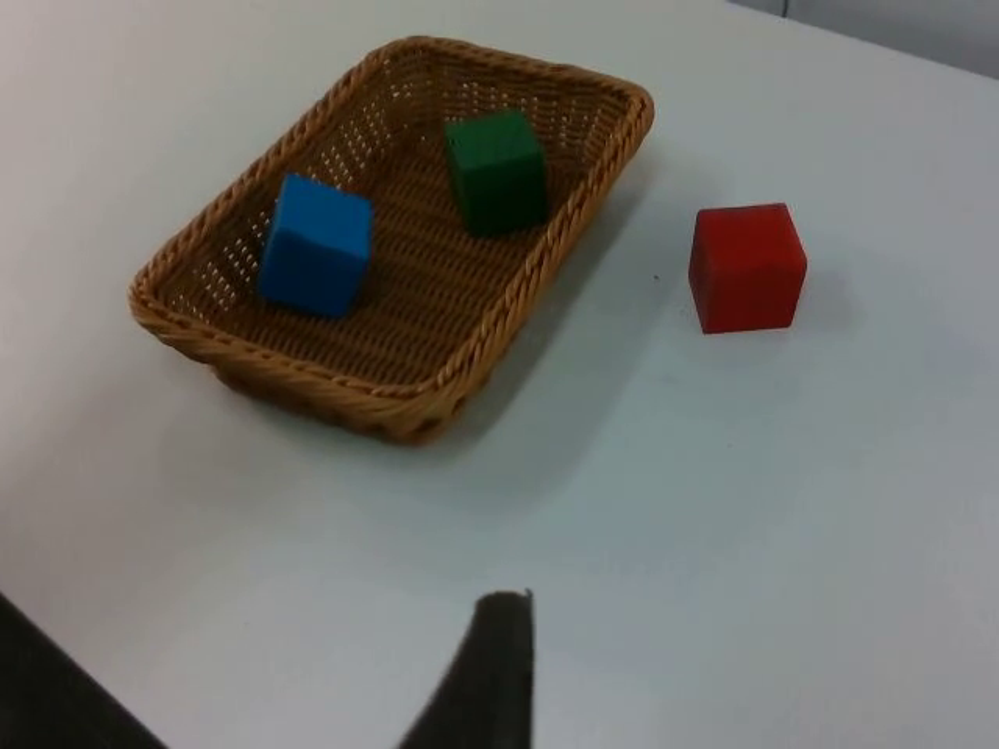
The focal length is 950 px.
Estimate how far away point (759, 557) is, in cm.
44.2
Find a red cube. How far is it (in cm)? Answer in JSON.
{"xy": [746, 258], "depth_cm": 50.1}
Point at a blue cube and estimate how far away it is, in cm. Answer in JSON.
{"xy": [317, 250], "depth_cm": 50.5}
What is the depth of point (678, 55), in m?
0.72
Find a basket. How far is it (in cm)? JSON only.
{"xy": [391, 370], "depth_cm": 51.6}
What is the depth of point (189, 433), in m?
0.51
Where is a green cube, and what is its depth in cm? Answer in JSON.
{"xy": [494, 149], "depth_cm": 55.5}
